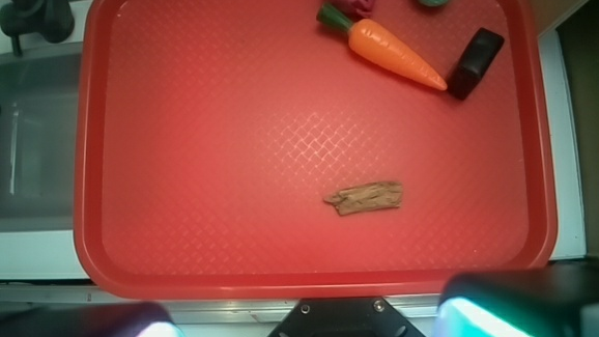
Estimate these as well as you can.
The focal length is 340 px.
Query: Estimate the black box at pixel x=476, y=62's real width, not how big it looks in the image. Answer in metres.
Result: The black box at pixel x=476, y=62 has a width of 0.022m.
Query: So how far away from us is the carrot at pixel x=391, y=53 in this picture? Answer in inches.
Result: From where the picture was taken, the carrot at pixel x=391, y=53 is about 11.2in away.
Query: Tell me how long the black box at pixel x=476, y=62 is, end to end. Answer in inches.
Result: The length of the black box at pixel x=476, y=62 is about 2.2in.
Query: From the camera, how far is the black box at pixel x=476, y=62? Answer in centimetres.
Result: The camera is separated from the black box at pixel x=476, y=62 by 25.7cm.
